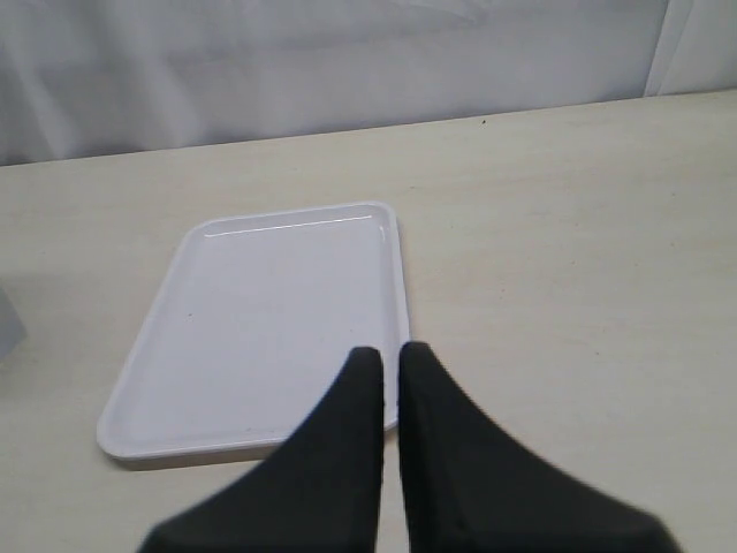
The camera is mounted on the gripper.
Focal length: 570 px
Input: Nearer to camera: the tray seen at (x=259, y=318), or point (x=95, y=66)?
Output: The tray seen at (x=259, y=318)
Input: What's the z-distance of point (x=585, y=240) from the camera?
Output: About 44.4 cm
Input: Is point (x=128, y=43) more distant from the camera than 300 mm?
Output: Yep
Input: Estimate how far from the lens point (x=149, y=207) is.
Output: About 59.4 cm
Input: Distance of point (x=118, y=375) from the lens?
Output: About 38.3 cm
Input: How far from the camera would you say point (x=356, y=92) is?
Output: About 69.2 cm
